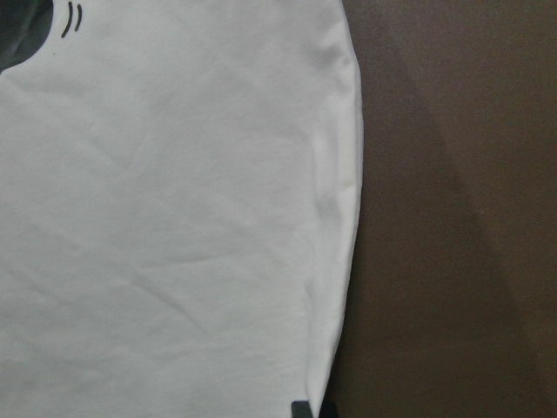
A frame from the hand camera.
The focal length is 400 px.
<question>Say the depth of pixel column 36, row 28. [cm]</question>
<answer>About 24.3 cm</answer>
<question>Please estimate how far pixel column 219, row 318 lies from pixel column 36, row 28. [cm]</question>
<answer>About 20.6 cm</answer>
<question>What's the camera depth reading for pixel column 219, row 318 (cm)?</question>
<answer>About 22.2 cm</answer>
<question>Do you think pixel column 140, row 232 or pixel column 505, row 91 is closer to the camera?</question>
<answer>Pixel column 505, row 91</answer>
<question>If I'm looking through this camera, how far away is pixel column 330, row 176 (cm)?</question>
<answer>About 20.8 cm</answer>
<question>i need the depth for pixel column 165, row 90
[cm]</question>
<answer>About 22.7 cm</answer>
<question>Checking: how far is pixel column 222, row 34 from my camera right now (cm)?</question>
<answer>About 22.1 cm</answer>
